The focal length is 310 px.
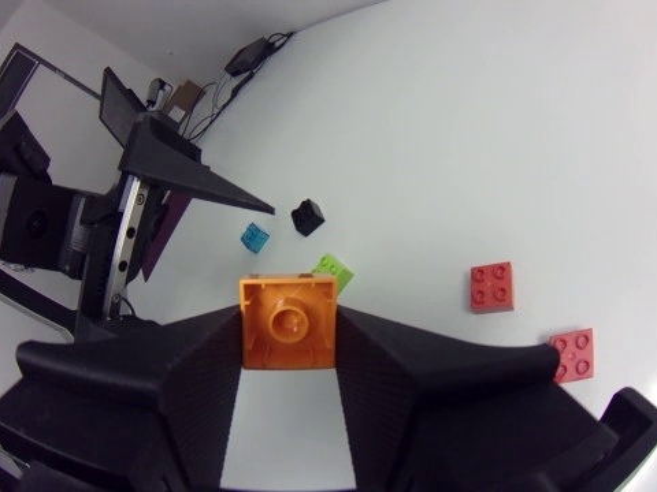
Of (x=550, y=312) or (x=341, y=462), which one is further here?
(x=341, y=462)

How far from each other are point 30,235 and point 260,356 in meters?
0.129

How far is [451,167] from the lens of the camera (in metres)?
0.280

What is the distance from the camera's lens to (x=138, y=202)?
149 millimetres

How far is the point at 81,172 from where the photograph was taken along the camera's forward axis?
2.011 metres

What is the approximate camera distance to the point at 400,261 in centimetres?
27.7

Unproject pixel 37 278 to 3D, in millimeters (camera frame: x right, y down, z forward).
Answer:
(-2042, 269, 1484)

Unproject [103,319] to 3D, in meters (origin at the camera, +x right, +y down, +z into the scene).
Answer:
(-0.124, 0.043, 0.138)

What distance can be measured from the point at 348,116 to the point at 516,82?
24.7cm

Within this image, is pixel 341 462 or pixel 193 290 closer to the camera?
pixel 341 462

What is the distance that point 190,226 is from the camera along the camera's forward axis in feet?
2.119

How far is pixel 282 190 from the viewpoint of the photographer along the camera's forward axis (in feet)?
1.500

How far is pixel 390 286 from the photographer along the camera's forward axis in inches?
10.76

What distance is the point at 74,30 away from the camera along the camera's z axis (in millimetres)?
1497

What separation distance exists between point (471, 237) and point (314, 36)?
29.08 inches

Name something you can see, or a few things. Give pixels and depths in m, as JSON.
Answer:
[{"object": "small black brick", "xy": [305, 216], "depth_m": 0.358}]

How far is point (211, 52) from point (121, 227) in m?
1.588

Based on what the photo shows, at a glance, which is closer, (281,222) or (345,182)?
(345,182)
